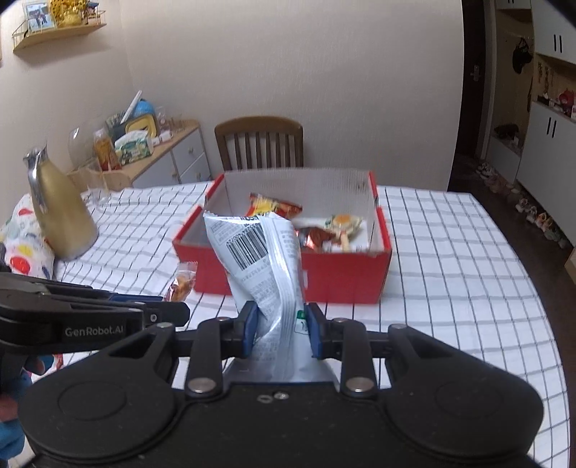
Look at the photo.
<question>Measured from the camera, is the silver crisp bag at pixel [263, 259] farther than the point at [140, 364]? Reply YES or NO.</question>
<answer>YES</answer>
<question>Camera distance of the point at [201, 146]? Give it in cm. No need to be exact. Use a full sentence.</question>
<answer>The depth of the point at [201, 146] is 124cm.</answer>
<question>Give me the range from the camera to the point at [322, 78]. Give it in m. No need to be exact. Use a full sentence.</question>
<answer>The depth of the point at [322, 78] is 0.99m.</answer>
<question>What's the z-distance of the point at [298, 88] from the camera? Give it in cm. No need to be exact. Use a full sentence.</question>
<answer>The range from the camera to the point at [298, 88] is 104cm.</answer>
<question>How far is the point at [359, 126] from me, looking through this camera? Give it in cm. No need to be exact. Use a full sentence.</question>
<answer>Along the camera's viewing axis, the point at [359, 126] is 111cm out.</answer>
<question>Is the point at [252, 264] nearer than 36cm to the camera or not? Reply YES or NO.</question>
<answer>YES</answer>
